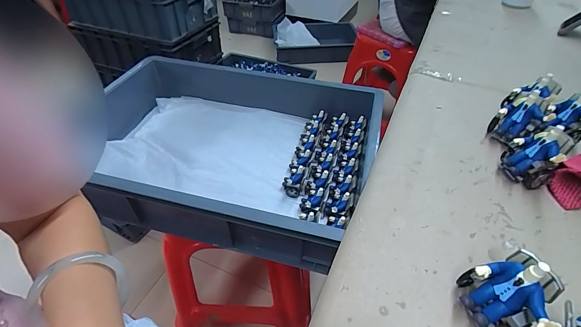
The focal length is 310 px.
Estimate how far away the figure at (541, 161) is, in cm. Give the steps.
Edges: (558, 126), (515, 182)
Actual span ≈ 7.6 cm
Span in the image = sqrt((558 - 515)^2 + (182 - 126)^2) = 71 px
Depth = focal length * actual span / span in the image = 310 * 7.6 / 71 = 33.2 cm
